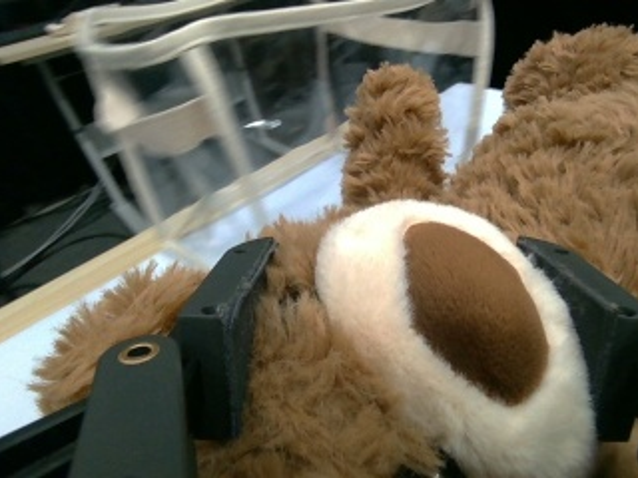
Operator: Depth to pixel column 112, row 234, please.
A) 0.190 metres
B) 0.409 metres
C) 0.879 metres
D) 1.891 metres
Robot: D) 1.891 metres
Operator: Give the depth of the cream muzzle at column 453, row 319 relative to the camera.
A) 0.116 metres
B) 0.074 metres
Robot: B) 0.074 metres
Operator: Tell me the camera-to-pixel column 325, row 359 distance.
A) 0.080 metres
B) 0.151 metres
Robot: A) 0.080 metres
